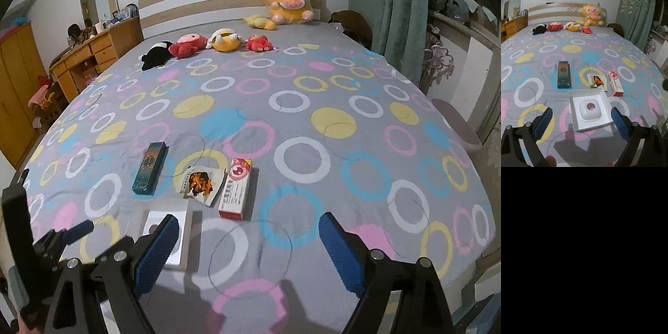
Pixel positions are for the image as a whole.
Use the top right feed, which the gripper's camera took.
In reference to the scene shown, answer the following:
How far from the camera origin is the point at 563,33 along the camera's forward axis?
0.63 metres

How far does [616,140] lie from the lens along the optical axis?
15.0cm

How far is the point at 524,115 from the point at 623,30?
190.3 centimetres

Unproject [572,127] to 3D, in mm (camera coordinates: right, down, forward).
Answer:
(-27, 101, 162)

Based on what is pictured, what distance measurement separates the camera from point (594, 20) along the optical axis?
1138mm

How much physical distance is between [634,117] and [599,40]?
0.62 meters

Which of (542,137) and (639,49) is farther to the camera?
(639,49)

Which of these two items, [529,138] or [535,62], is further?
[535,62]

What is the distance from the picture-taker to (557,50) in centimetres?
37.8

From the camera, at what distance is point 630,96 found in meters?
0.25

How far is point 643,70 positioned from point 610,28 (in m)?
1.39

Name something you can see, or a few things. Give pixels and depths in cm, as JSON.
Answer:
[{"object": "red-and-white carton", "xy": [616, 83], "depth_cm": 25.1}, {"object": "bed", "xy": [518, 61], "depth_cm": 28.0}, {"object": "open white box", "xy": [590, 109], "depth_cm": 17.4}, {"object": "torn snack wrapper", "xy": [597, 81], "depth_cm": 25.9}, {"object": "dark long box", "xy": [564, 76], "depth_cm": 23.7}]

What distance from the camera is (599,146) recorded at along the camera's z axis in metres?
0.14

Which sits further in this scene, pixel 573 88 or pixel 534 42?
pixel 534 42

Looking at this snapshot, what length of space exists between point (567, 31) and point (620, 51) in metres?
0.59

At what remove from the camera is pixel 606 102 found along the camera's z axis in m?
0.20

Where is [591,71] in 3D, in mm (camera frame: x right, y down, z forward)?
(28, -45, 304)

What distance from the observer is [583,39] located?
555 mm
